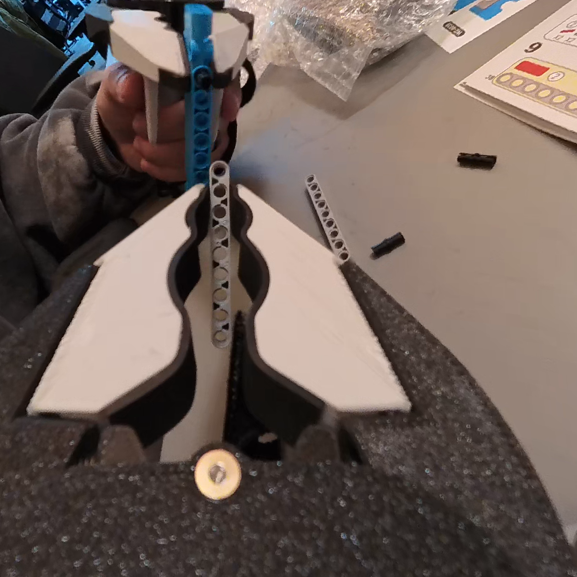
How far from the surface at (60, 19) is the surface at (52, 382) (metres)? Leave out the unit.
4.601
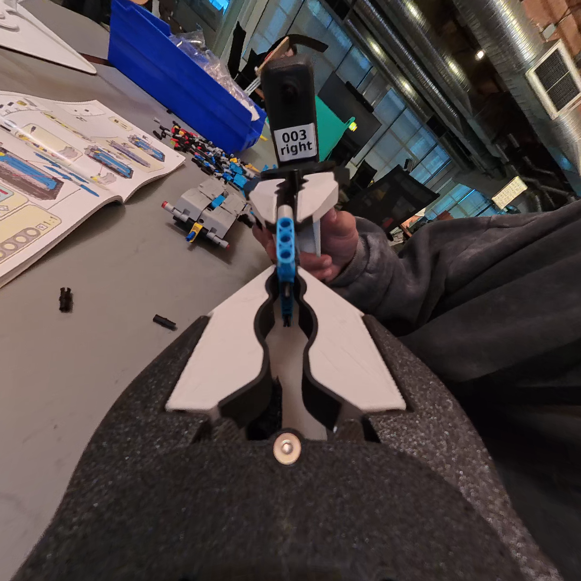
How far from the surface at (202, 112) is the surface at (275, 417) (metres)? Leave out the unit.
0.582
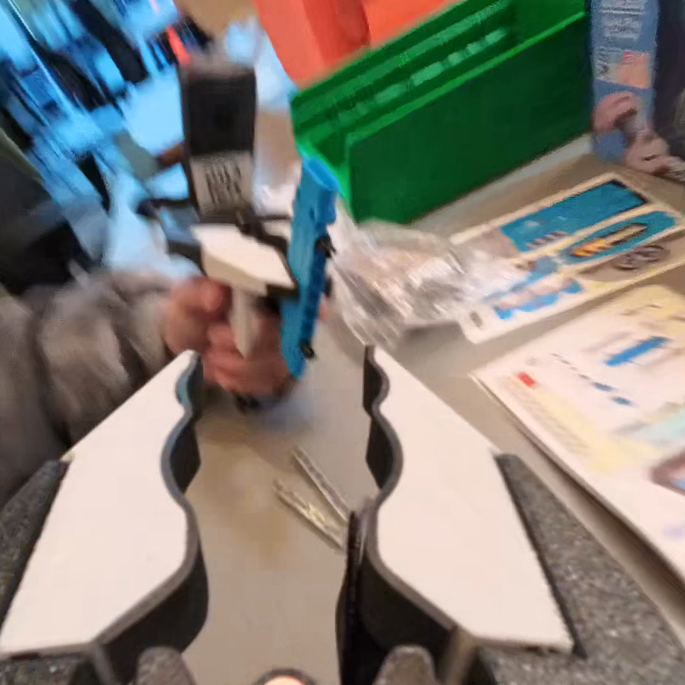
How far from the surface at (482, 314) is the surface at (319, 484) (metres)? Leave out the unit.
0.177
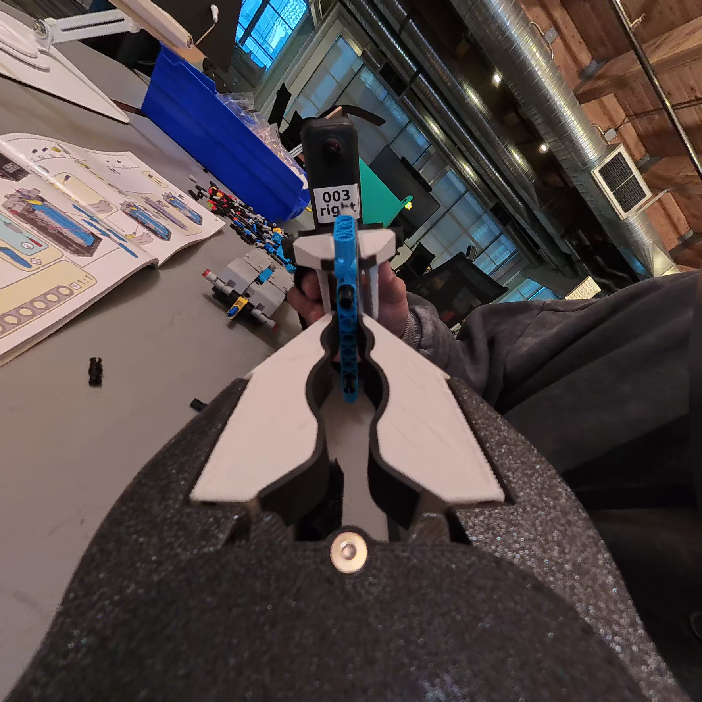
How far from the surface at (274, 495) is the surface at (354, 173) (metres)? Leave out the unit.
0.271
